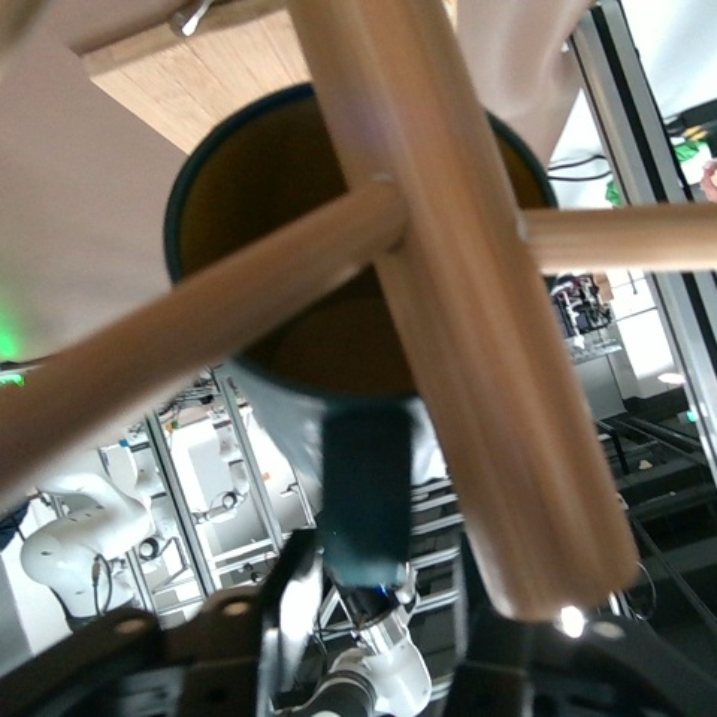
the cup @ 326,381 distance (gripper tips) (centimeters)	8
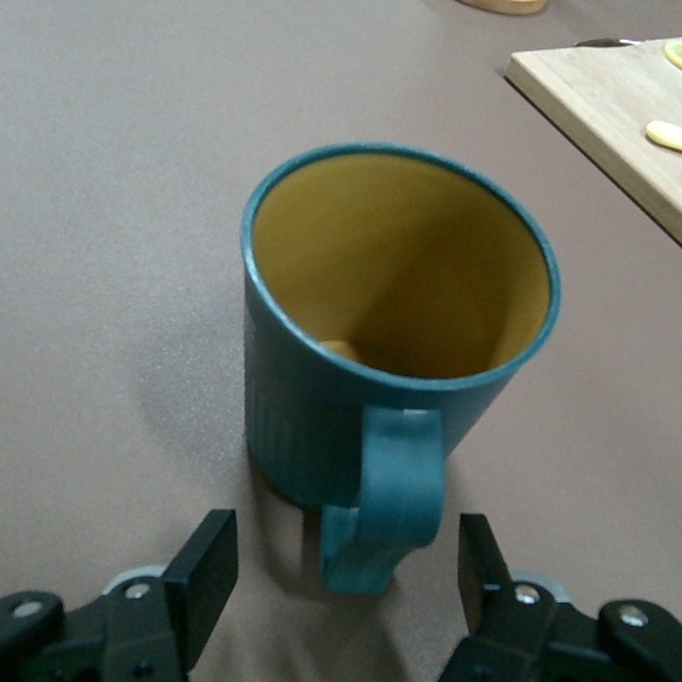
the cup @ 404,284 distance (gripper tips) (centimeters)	9
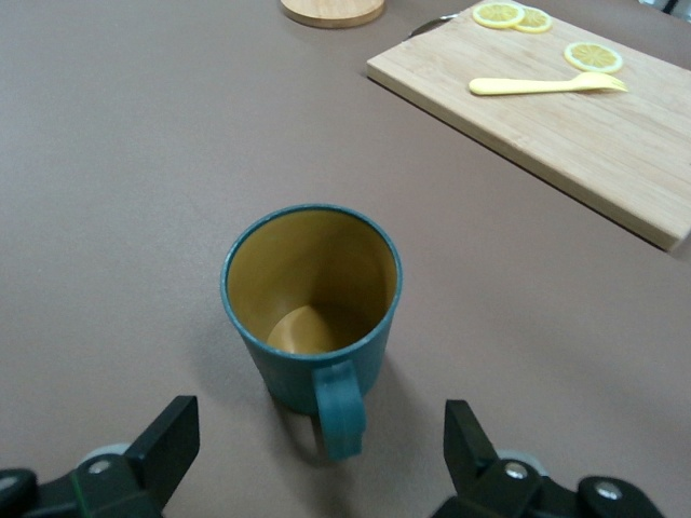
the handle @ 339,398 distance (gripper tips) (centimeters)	1
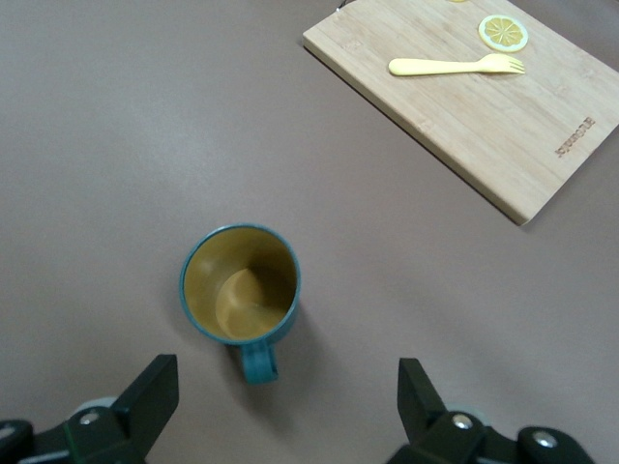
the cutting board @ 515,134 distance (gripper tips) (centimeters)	37
